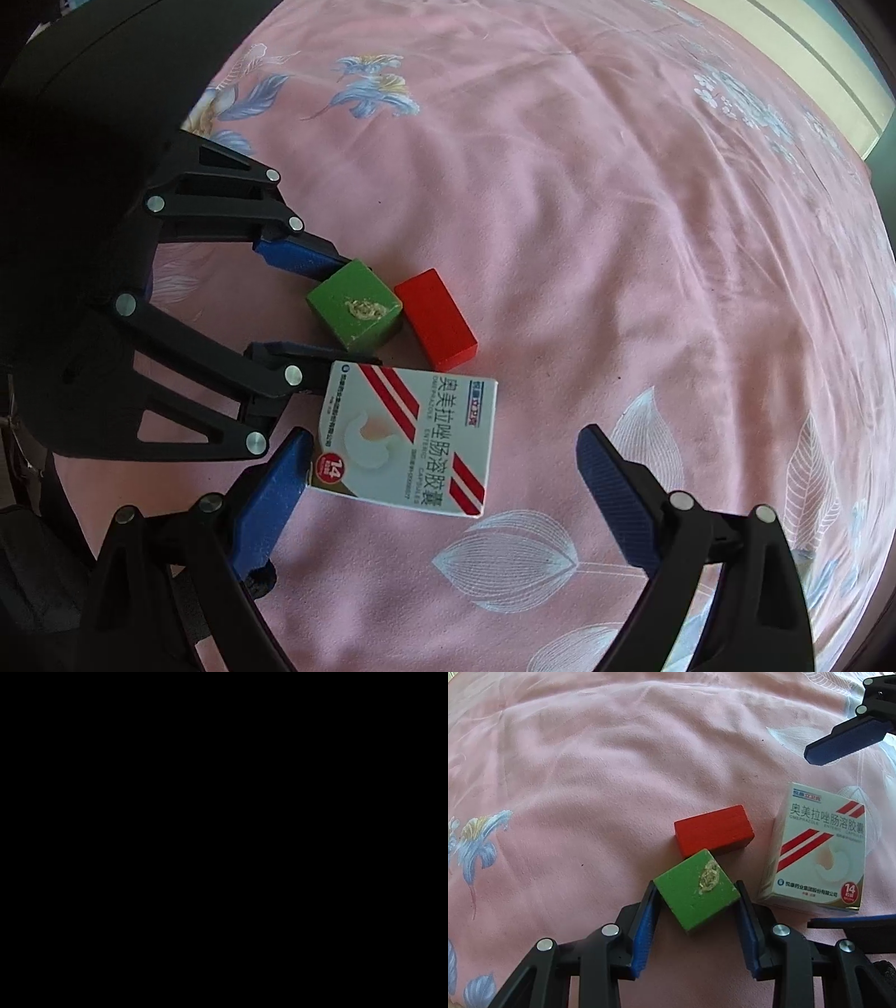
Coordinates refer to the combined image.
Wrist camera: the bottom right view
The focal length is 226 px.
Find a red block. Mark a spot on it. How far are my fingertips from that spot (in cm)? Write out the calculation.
Where the fingertips would meet: pixel (697, 891), depth ≈ 13.1 cm
Red block: pixel (713, 836), depth ≈ 11.4 cm
Forward = object depth − fingertip depth = 11.4 − 13.1 = -1.7 cm
Right of the fingertips ≈ 0.8 cm
Down from the fingertips ≈ -3.3 cm
Total distance = √(forward² + right² + down²) = √((-1.7)² + 0.8² + (-3.3)²) = 3.8 cm
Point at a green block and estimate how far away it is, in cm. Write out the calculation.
Pixel: (697, 895)
Edges: (669, 907), (723, 871)
Apparent size = √((723 − 669)² + (907 − 871)²) = 65 px
Physical size ≈ 2.9 cm
Depth = focal length × physical size ÷ apparent size = 226 × 2.9 ÷ 65 = 10.1 cm
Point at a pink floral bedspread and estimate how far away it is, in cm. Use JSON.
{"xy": [607, 743], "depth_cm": 15.0}
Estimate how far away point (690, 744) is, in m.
0.154
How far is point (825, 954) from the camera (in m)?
0.066
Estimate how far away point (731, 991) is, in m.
0.095
